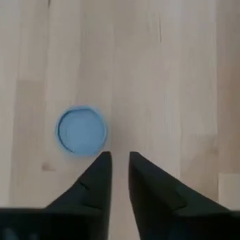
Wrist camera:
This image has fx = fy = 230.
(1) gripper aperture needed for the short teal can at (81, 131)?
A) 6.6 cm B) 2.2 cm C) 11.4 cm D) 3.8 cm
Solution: A
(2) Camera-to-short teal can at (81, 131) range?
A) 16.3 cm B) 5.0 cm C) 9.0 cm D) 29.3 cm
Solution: D
